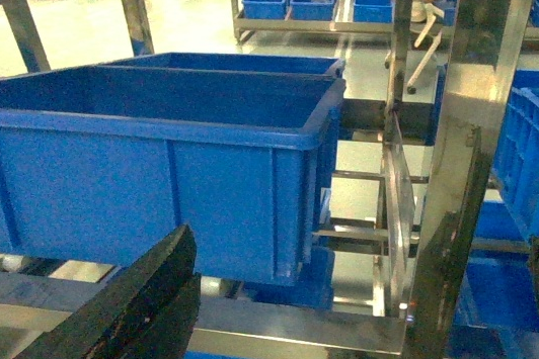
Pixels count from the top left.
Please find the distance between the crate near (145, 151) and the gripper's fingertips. around 0.343m
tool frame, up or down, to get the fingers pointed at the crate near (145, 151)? down
